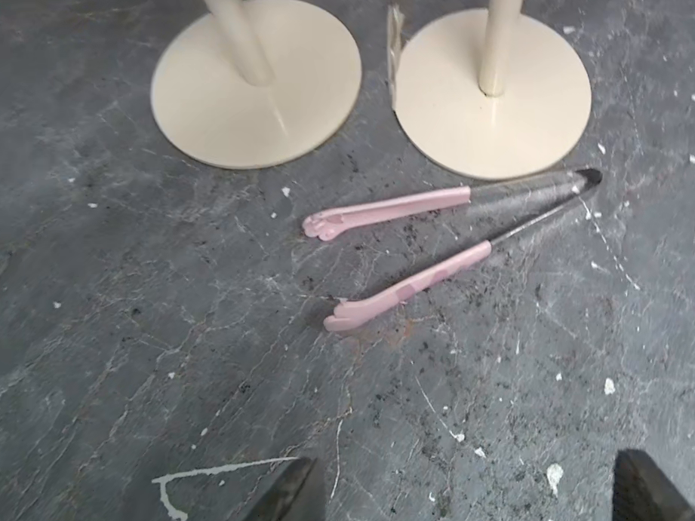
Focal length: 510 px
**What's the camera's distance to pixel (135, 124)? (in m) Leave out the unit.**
0.367

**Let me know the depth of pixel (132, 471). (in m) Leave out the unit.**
0.290

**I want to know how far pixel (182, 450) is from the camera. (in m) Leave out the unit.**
0.289

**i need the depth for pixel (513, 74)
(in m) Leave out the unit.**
0.331

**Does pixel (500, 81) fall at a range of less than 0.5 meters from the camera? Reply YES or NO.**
YES.

